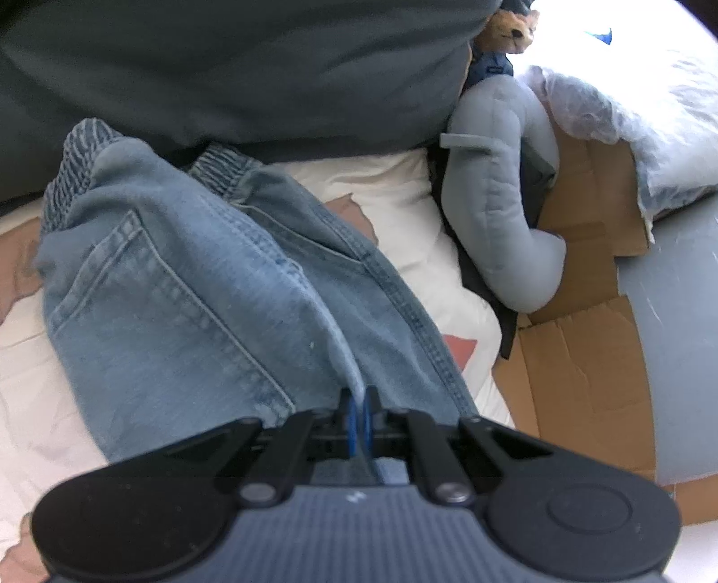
What depth does the camera see the surface at <526, 426> at?
around 0.507 m

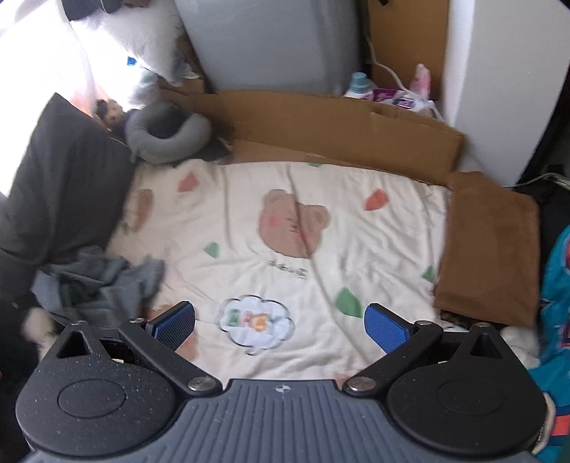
What depth does the camera see the surface at <210, 102> at?
around 0.860 m

